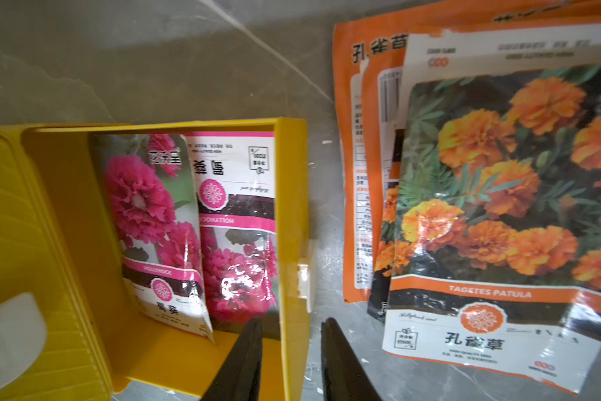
Input: Operator question: is the flower-fronted bag at x=141, y=163 to the gripper's left in this view? Answer in JSON.
Output: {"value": true}
Input: Estimate the distance between the camera and the flower-fronted bag at x=141, y=163. I need it in centimeters. Answer in JSON.
Output: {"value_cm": 17.0}
Input: Up or down relative to the camera picture to get the arm pointing at the flower-fronted bag at x=141, y=163? Answer in JSON.
Output: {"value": "up"}
